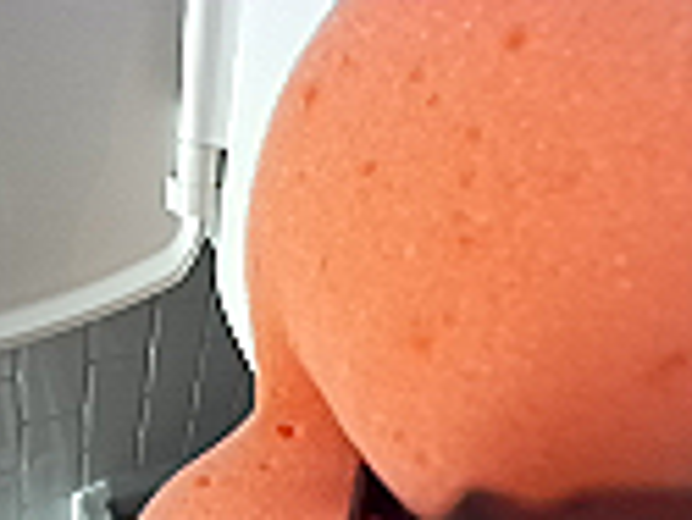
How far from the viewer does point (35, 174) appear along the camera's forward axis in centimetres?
23.7

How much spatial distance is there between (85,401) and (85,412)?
21mm

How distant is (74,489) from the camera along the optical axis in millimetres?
709

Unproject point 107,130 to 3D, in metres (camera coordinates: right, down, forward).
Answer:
(-0.124, -0.068, 0.246)

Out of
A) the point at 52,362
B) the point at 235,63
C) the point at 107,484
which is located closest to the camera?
the point at 235,63

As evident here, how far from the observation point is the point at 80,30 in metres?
0.226

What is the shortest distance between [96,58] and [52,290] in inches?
4.86

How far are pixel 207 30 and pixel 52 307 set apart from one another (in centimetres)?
16.6

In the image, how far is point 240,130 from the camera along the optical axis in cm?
24.2

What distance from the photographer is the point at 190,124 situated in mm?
247

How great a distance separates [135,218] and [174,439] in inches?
25.37

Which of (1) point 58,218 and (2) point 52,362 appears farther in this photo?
(2) point 52,362

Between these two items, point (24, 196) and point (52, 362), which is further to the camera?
point (52, 362)

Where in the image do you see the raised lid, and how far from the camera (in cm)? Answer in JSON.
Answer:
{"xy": [13, 152], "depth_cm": 23.0}

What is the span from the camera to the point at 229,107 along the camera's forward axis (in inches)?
9.58

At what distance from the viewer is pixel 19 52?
0.713 feet

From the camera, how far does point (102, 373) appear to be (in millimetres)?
636

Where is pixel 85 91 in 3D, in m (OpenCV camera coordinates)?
(-0.130, -0.084, 0.235)
